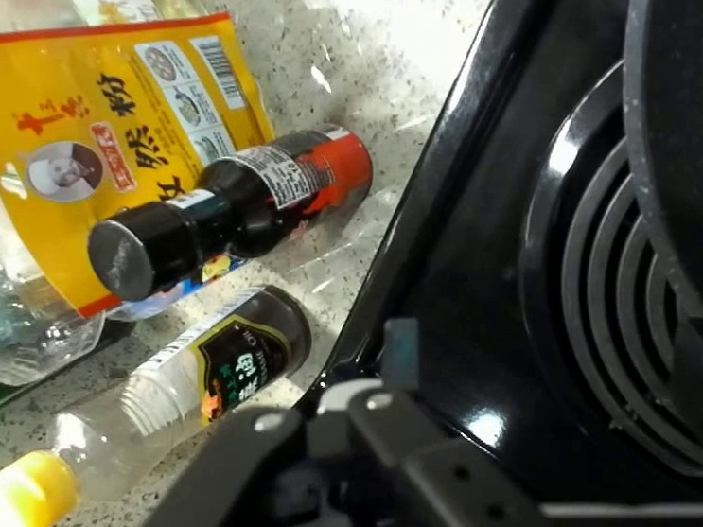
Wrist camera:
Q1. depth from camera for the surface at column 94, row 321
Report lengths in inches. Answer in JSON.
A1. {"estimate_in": 12.5}

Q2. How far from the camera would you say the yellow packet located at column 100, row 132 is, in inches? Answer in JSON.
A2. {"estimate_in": 12.8}

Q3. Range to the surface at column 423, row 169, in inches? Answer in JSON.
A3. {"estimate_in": 12.1}

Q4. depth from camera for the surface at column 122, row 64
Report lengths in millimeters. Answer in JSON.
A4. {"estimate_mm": 344}

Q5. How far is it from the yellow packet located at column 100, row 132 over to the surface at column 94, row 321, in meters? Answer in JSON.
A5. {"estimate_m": 0.083}

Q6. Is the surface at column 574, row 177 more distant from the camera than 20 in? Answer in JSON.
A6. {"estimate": false}

